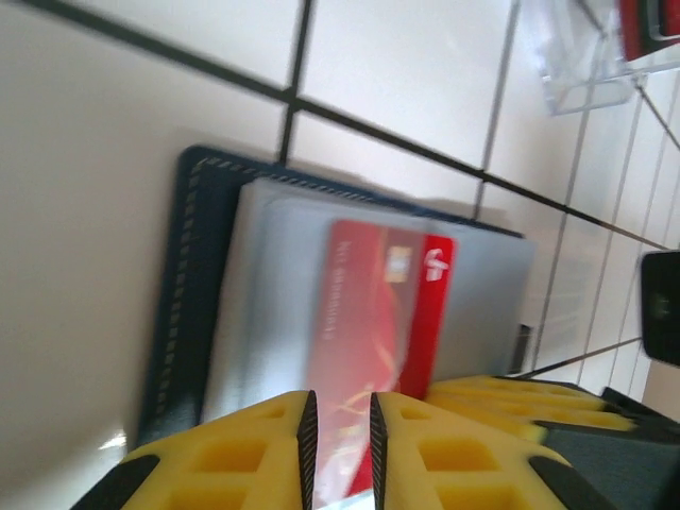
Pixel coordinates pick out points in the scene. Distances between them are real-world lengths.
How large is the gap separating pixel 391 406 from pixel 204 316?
0.148 feet

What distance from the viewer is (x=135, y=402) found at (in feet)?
0.30

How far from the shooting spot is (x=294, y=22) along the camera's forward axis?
102mm

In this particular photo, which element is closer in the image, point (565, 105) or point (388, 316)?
point (388, 316)

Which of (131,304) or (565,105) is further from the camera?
(565,105)

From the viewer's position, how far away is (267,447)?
0.221 ft

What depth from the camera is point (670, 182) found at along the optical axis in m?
0.42

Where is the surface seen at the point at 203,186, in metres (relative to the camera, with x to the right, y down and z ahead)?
(-0.028, -0.015, 0.088)

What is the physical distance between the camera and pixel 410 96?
13.6 cm

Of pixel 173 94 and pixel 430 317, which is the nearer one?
pixel 173 94

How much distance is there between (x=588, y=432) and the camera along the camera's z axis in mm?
115

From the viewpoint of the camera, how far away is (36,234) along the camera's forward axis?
0.246ft

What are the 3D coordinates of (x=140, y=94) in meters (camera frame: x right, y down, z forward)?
(-0.039, -0.032, 0.082)

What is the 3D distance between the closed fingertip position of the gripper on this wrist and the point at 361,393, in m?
0.03

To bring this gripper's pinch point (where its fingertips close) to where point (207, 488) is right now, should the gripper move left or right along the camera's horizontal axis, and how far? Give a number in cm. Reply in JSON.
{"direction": "left", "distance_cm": 1.9}

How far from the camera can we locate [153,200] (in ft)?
0.29

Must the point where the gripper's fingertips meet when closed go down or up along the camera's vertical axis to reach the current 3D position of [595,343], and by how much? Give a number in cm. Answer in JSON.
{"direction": "down", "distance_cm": 3.5}

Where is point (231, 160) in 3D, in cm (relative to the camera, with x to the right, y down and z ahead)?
(-2.3, -2.1, 9.2)

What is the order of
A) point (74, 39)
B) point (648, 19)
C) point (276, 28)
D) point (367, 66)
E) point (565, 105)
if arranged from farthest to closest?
point (565, 105) > point (648, 19) > point (367, 66) > point (276, 28) > point (74, 39)

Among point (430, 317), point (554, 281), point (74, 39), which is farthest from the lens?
point (554, 281)

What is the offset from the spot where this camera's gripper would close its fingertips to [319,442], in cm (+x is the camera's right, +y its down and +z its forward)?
(-0.7, 1.7, 2.2)

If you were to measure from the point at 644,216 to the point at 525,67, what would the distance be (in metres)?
0.28

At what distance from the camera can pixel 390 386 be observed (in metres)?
0.13

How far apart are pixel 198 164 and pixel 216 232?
15 millimetres

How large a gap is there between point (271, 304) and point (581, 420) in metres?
0.10

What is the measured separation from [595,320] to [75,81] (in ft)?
1.18

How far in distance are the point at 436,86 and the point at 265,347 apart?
0.10 meters
